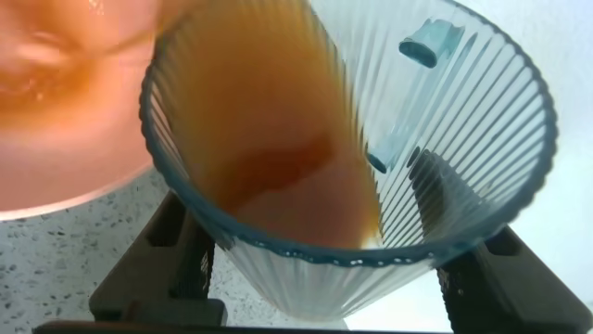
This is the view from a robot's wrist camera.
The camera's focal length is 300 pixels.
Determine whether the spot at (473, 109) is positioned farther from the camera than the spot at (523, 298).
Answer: Yes.
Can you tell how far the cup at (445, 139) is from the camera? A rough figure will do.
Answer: About 11 centimeters from the camera.
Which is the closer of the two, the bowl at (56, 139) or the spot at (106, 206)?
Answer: That's the bowl at (56, 139).
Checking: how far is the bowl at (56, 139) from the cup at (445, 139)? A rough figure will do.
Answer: About 15 centimeters.
